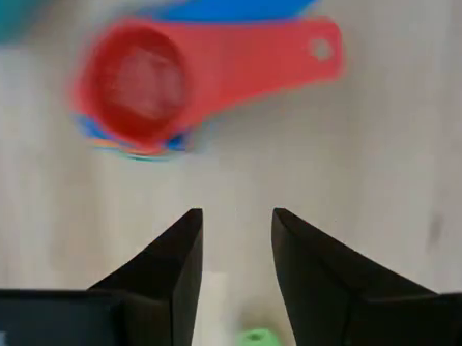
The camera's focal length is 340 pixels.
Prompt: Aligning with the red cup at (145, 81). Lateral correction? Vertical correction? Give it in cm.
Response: 4.4 cm left and 3.4 cm up.

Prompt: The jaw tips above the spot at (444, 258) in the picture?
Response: Yes.

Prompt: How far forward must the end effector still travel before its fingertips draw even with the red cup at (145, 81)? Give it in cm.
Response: Estimated 9.9 cm.

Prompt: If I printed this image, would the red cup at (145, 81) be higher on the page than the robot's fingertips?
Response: Yes.

